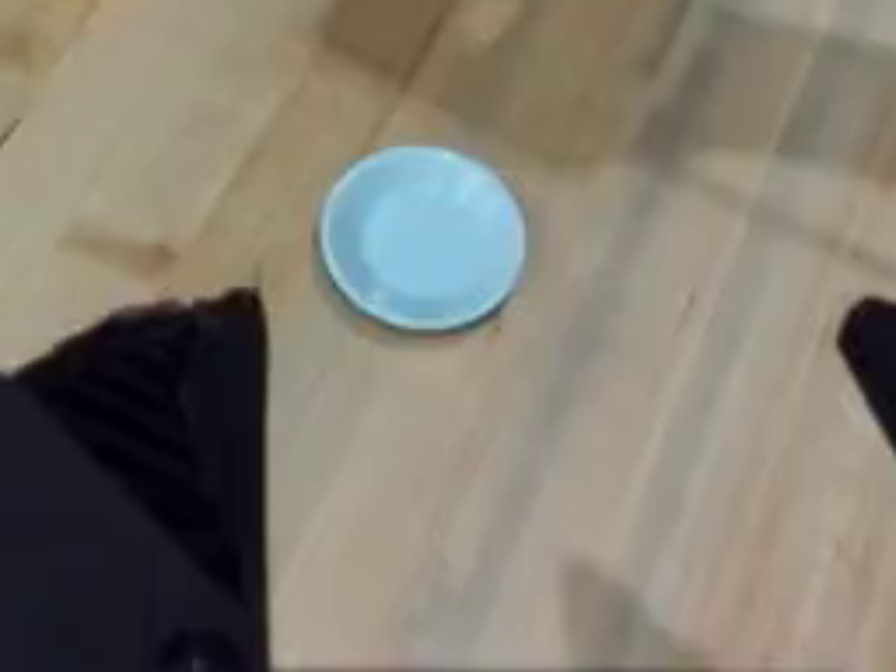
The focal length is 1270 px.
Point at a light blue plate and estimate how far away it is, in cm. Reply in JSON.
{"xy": [421, 236], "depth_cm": 49.9}
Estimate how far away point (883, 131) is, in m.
0.53
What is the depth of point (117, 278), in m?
0.49
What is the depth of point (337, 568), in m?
0.44
